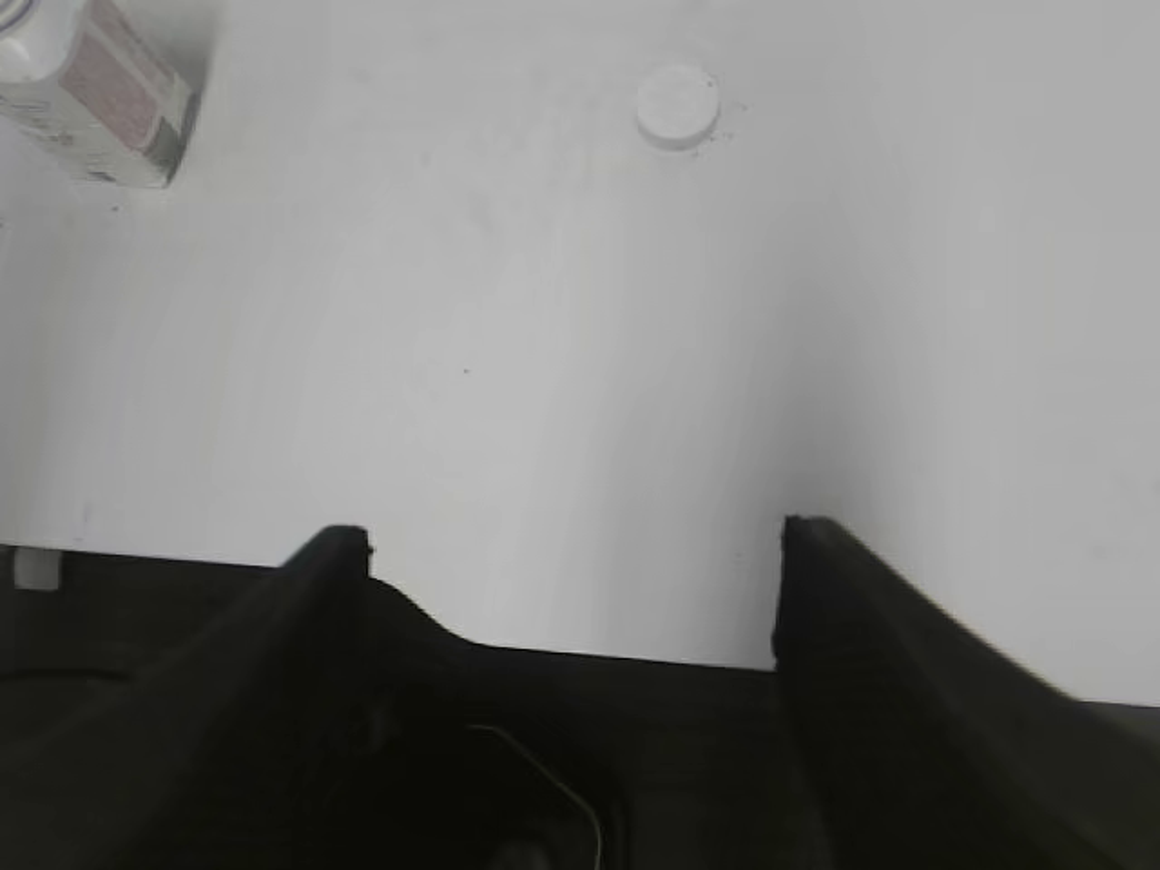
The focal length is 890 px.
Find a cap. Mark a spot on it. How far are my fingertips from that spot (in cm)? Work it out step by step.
Where the fingertips would meet: pixel (575, 588), depth: about 12.1 cm
Cap: pixel (676, 102), depth: about 42.1 cm
Ahead = object depth - fingertip depth = 42.1 - 12.1 = 30.0 cm
Right of the fingertips: about 4.5 cm
Down from the fingertips: about -16.7 cm
Straight-line distance = sqrt(ahead^2 + right^2 + down^2) = sqrt(30.0^2 + 4.5^2 + (-16.7)^2) = 34.6 cm
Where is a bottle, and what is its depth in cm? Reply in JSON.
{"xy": [100, 87], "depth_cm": 37.4}
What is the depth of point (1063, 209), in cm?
40.1
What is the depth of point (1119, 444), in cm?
37.4
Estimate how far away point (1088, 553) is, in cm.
36.4
